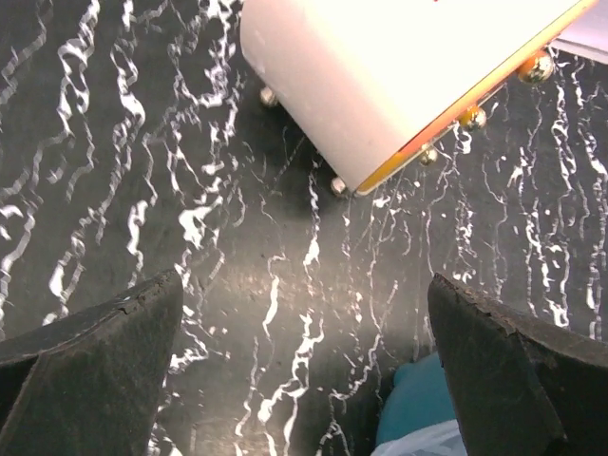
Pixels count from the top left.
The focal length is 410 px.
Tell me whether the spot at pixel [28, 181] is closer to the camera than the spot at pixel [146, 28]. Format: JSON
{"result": true}

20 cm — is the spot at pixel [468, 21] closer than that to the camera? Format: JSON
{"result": false}

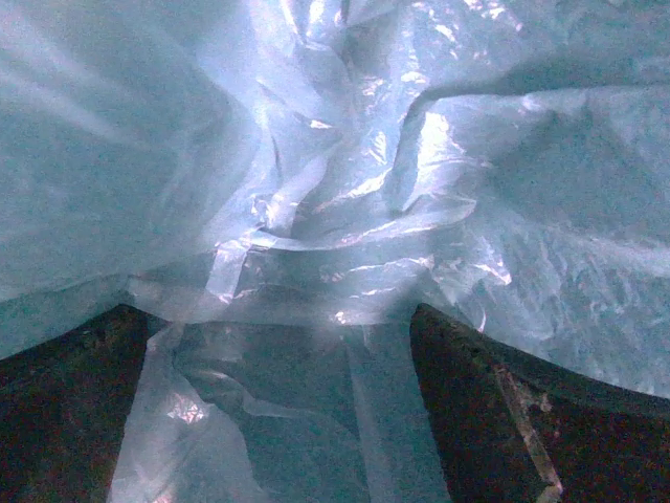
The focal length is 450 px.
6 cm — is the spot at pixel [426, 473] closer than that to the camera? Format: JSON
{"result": false}

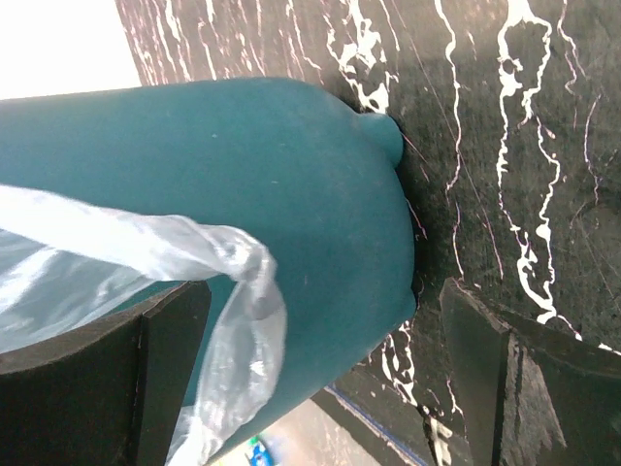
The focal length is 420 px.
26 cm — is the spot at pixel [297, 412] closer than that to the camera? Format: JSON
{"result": false}

